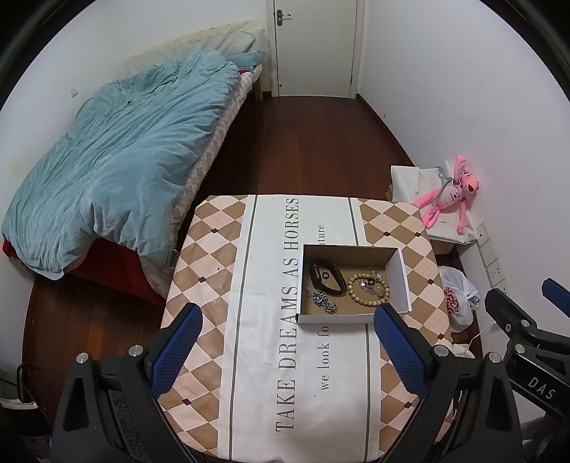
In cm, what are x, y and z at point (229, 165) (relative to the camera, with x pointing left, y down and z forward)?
(36.9, -49.7, 131.5)

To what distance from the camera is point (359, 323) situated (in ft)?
1.141

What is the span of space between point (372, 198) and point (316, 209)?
784 mm

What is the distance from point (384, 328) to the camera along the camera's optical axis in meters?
0.097

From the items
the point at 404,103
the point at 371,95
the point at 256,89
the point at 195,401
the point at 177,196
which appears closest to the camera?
the point at 195,401

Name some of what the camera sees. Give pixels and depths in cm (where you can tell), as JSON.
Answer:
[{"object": "open cardboard box", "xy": [404, 281], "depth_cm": 31.8}, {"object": "wooden bead bracelet", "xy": [369, 287]}, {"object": "silver chain", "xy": [324, 303]}, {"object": "table", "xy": [214, 285], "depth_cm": 39.9}, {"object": "black band", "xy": [326, 280]}]

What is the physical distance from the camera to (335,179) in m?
1.222

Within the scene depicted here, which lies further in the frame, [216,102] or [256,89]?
[256,89]

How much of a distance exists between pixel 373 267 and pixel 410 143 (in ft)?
4.049

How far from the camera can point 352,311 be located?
1.195 ft

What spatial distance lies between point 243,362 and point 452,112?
1.263 metres

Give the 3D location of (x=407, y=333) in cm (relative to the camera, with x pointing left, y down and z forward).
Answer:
(-5.3, 4.0, 8.0)

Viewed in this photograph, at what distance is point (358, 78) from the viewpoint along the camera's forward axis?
5.783ft

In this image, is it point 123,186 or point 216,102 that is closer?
point 123,186

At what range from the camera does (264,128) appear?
1583 mm

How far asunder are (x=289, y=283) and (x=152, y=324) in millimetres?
727

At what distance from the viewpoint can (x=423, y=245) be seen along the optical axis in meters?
0.433

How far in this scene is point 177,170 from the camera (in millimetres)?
498
